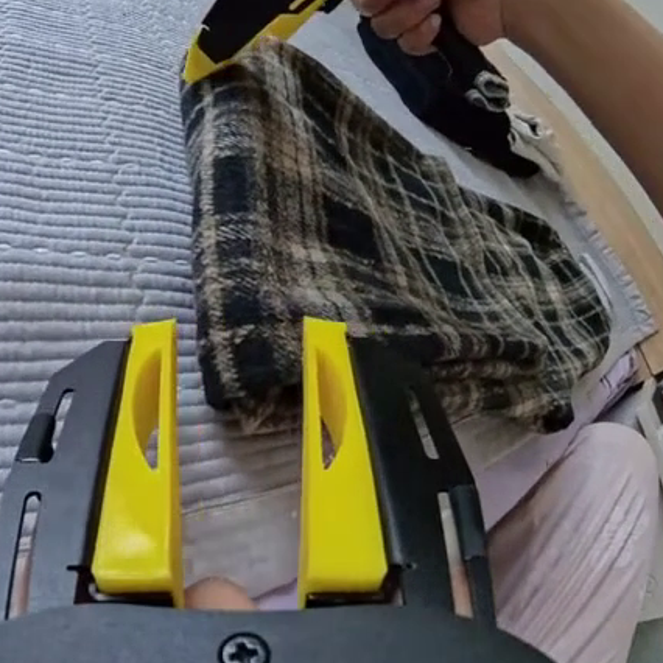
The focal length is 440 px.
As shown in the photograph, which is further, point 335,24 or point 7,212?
point 335,24

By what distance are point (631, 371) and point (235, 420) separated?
121.9 centimetres

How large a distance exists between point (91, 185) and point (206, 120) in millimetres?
81

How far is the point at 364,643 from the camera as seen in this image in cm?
5.0

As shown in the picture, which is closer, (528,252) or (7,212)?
(7,212)

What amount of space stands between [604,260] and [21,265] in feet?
4.728

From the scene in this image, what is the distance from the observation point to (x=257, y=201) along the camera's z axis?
224mm

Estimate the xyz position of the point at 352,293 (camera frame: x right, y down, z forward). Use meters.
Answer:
(0.012, -0.021, 0.246)

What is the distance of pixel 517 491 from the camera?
0.422 metres

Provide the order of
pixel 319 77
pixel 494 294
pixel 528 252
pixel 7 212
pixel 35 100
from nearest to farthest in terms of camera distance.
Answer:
pixel 7 212 → pixel 35 100 → pixel 319 77 → pixel 494 294 → pixel 528 252

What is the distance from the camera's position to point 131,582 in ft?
0.193

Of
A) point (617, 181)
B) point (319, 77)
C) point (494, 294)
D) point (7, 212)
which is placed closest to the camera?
point (7, 212)

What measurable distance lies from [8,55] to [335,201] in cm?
27.1

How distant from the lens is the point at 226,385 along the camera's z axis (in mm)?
184

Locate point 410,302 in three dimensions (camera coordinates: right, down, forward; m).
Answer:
(0.052, -0.018, 0.287)

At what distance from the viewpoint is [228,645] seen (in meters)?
0.048

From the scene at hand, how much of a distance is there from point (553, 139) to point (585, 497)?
3.252ft

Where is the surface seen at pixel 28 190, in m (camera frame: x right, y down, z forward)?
(-0.162, -0.076, 0.191)

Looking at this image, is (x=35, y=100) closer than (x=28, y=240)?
No

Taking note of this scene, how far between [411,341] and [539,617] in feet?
1.365

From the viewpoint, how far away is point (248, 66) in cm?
26.7

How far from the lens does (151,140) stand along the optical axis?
0.275 metres

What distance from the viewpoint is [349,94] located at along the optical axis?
0.368 m
